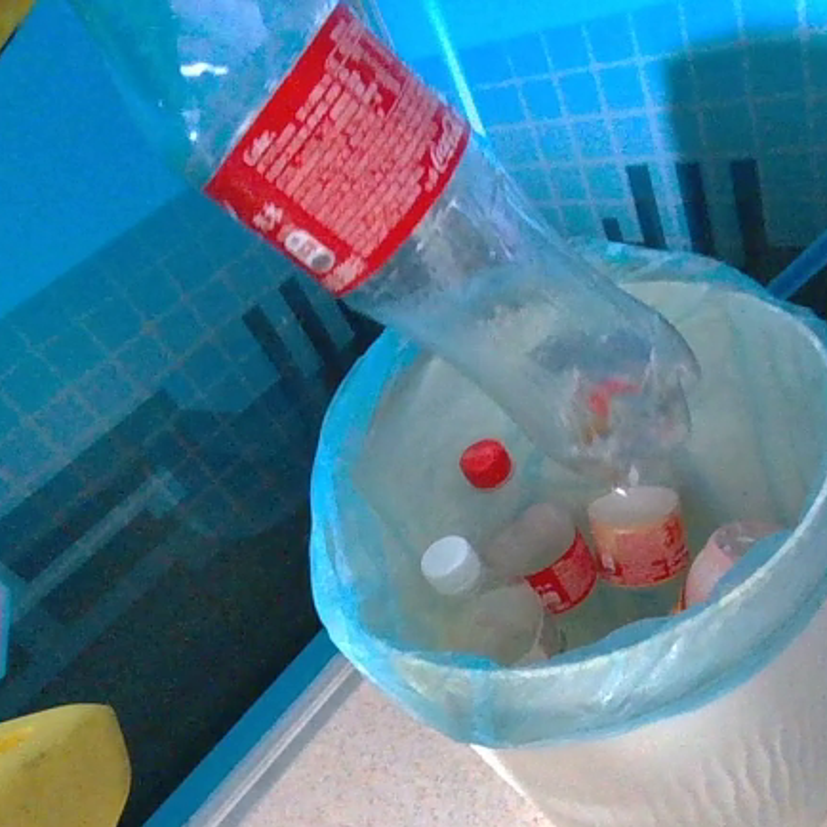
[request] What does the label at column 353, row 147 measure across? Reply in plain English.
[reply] Approximately 4.4 cm.
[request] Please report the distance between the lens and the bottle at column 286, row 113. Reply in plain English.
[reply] It's about 17.3 cm away.
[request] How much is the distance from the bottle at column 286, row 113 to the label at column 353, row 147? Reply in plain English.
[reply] ~1.7 cm
